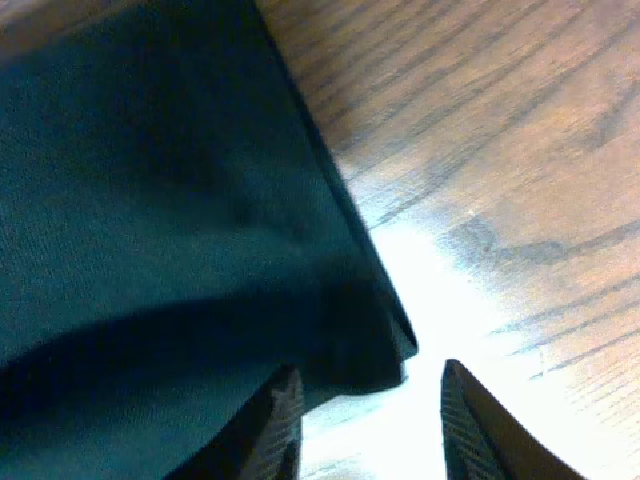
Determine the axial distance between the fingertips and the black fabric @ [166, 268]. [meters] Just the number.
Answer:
0.043
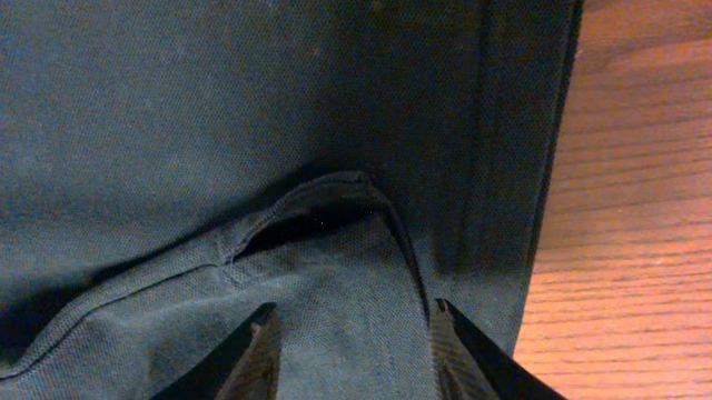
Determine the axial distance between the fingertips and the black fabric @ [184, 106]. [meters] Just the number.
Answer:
0.035
